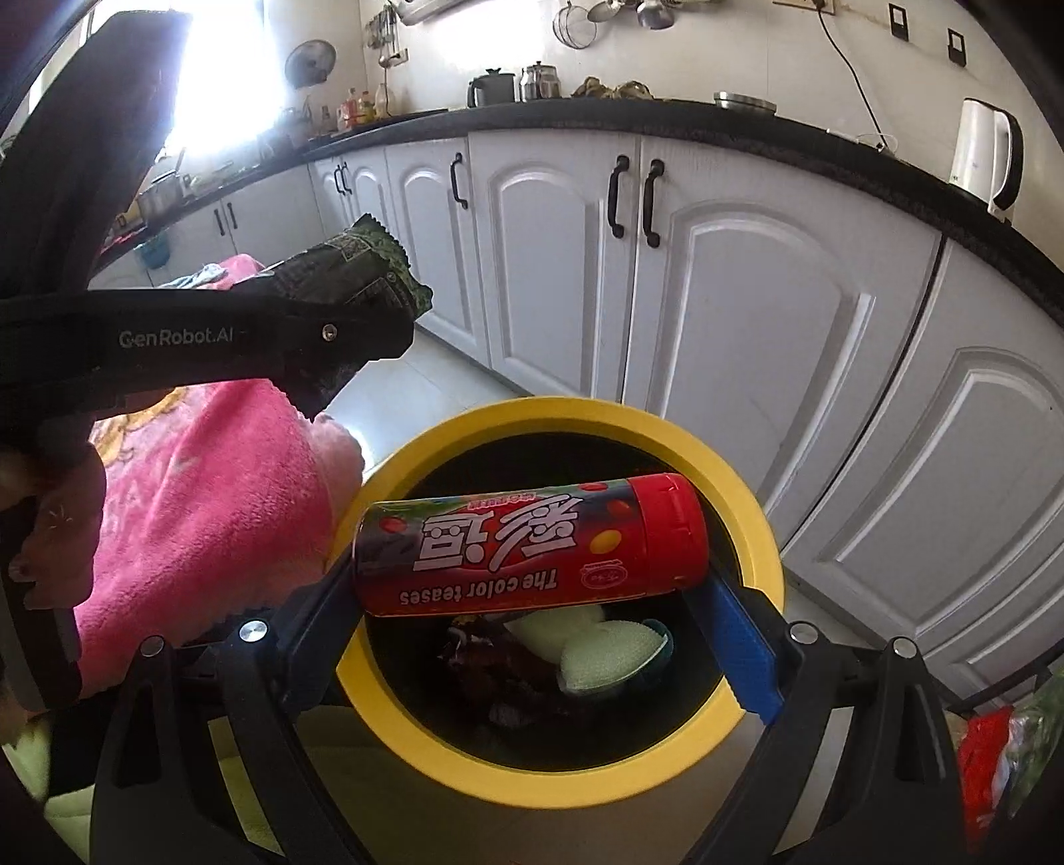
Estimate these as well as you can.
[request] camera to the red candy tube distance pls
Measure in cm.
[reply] 9.5 centimetres
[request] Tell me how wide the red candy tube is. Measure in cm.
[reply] 3.1 centimetres
